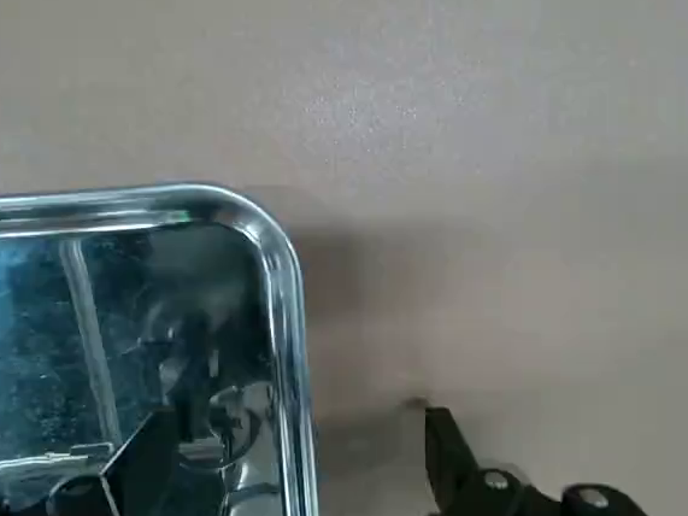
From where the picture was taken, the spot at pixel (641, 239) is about 15.1 cm away.
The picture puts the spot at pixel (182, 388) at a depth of 13.7 cm.
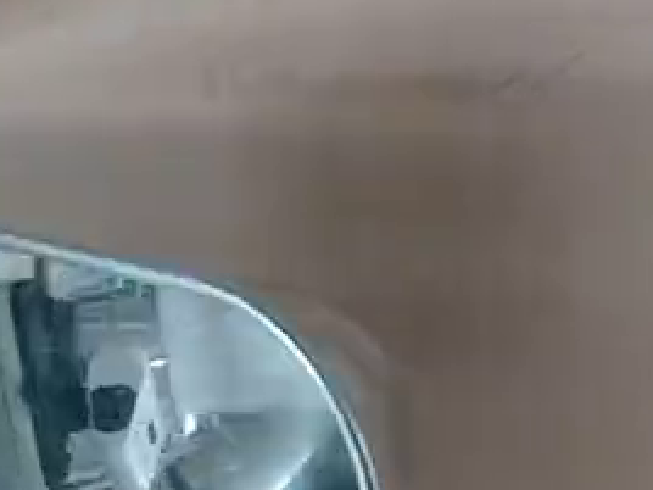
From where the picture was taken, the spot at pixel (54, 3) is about 42.6 cm away.
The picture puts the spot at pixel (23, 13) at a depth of 43.2 cm.
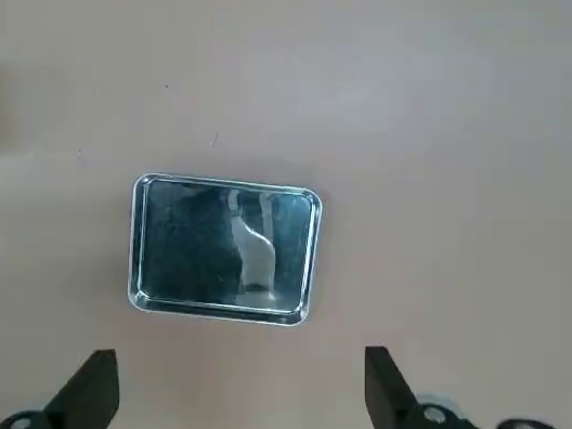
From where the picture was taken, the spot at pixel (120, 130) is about 57.7 cm away.
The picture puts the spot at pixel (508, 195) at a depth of 61.1 cm.
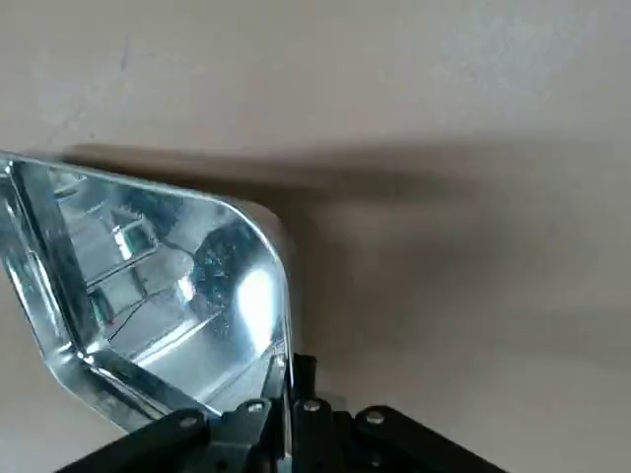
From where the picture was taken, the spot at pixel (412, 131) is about 18.2 cm away.
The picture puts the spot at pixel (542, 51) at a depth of 15.5 cm.
